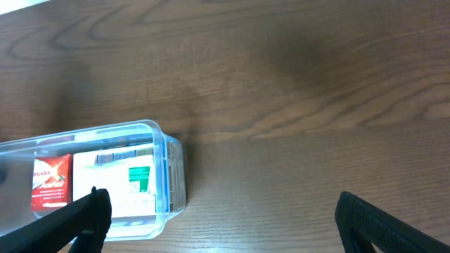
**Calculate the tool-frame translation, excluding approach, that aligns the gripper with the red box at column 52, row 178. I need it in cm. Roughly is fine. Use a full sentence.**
It's 25 centimeters left and 14 centimeters down in the gripper's frame.

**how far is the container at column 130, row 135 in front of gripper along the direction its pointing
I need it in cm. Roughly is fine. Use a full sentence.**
Looking down the gripper's axis, the fingertips are behind the container at column 130, row 135 by 20 centimeters.

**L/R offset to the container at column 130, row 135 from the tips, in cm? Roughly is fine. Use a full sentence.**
Measured sideways from the fingers, the position of the container at column 130, row 135 is 13 centimeters left.

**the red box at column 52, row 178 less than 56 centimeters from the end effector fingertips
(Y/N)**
Y.

